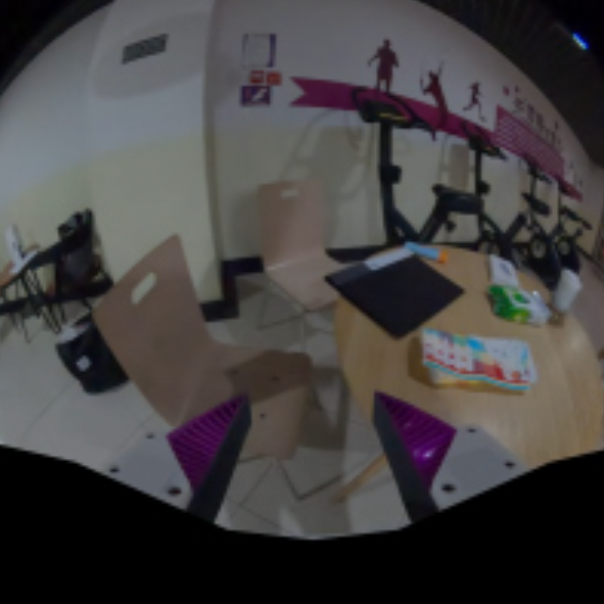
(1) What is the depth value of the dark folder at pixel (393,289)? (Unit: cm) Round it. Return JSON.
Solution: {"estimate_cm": 62}
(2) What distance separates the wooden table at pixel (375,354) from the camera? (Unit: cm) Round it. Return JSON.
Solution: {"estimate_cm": 48}
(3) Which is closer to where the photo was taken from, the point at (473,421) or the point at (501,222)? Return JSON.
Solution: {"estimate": "point at (473,421)"}
